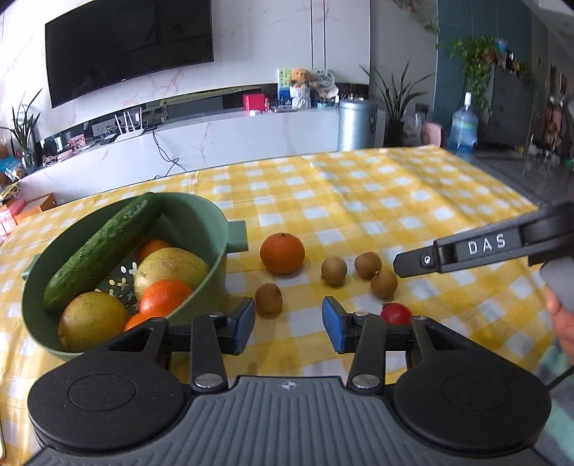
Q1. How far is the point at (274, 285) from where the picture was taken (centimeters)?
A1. From the viewpoint of this photo, the point at (274, 285) is 24.0 centimeters away.

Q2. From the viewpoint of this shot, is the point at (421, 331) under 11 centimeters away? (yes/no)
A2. Yes

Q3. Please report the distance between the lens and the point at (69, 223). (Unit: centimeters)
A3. In this image, the depth of the point at (69, 223) is roughly 38.1 centimeters.

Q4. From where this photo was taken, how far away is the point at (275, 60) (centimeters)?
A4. The point at (275, 60) sits 157.6 centimeters from the camera.

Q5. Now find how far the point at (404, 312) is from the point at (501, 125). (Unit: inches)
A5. The point at (501, 125) and the point at (404, 312) sit about 125.0 inches from each other.

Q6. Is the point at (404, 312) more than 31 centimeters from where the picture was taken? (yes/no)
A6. No

